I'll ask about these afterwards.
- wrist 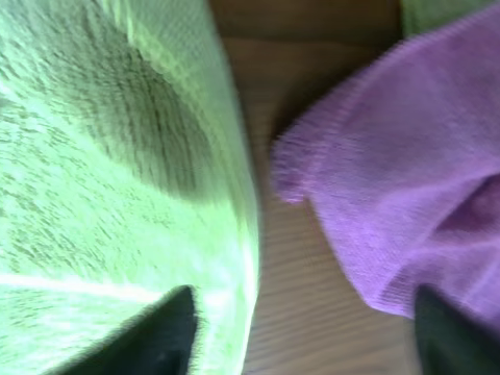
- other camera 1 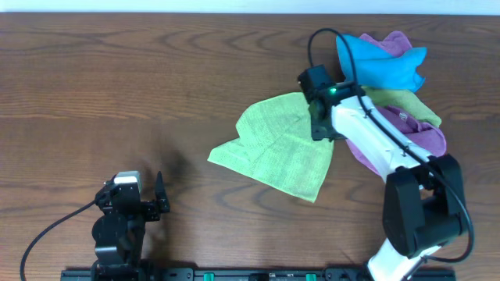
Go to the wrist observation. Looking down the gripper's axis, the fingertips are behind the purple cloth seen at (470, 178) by 75 mm.
